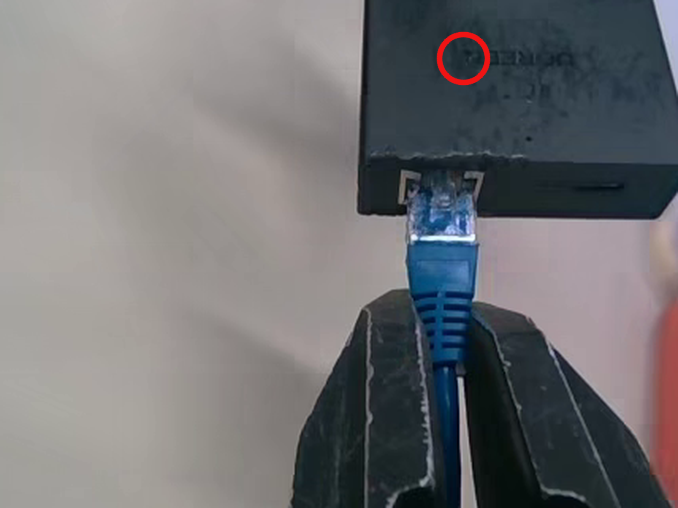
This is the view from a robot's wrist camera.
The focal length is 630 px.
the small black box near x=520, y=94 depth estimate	0.11 meters
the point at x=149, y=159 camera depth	0.20 meters
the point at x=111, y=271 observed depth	0.17 meters
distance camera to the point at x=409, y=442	0.06 meters
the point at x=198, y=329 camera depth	0.19 meters
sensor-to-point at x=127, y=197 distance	0.19 meters
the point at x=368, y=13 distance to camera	0.12 meters
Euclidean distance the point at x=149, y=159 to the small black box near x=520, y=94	0.12 meters
